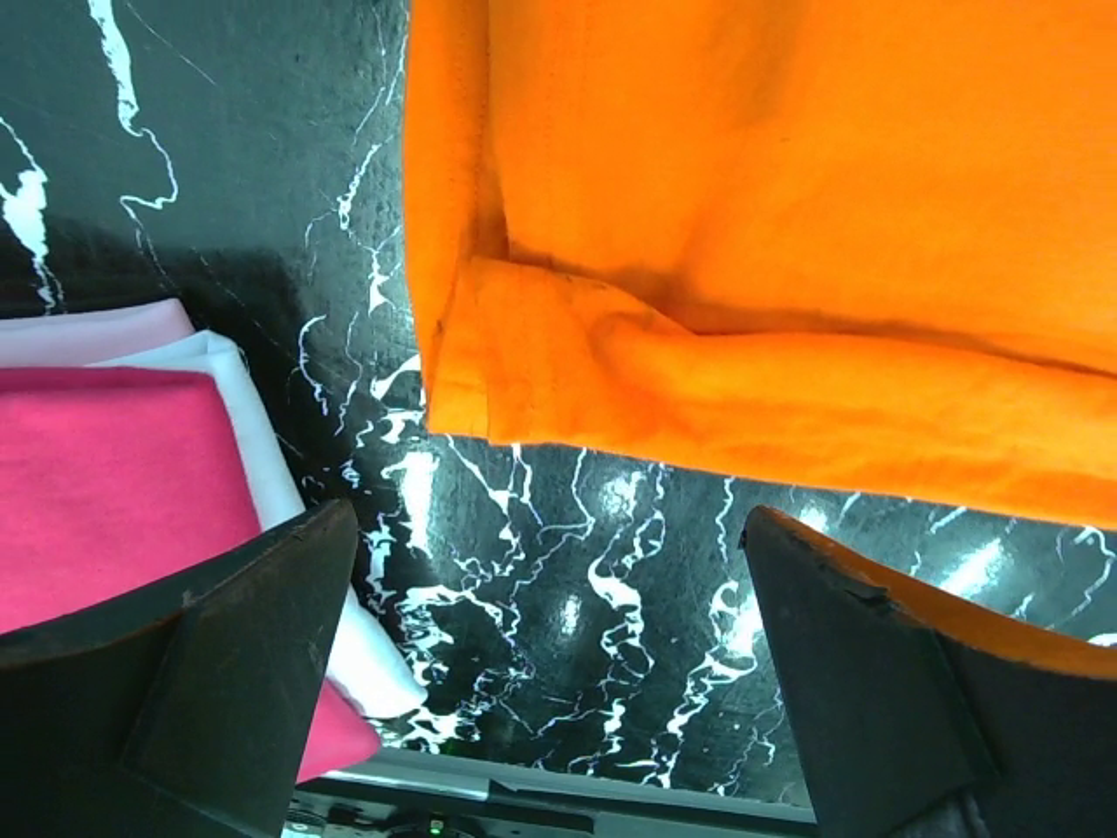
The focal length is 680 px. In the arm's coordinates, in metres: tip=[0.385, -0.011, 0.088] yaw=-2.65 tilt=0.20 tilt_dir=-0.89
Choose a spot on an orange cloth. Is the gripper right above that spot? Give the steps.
Orange cloth: pixel (770, 240)
Where the gripper would land: (559, 409)
Error right in the image ≈ 0.054 m
Error up in the image ≈ 0.036 m
Image right, in the arm's axes = (cos(yaw), sin(yaw)) = (cos(-2.65), sin(-2.65)) = (-0.882, -0.472)
Image up, in the arm's axes = (-sin(yaw), cos(yaw)) = (0.472, -0.882)
Move = error right × image right + error up × image up = 0.054 × (-0.882, -0.472) + 0.036 × (0.472, -0.882) = (-0.031, -0.057) m
New position = tip + move = (0.385, -0.011) + (-0.031, -0.057) = (0.354, -0.068) m
Length of the move = √((-0.031)² + (-0.057)²) = 0.065 m
Lined up (within 0.02 m)? 0.065 ≥ 0.02, so no
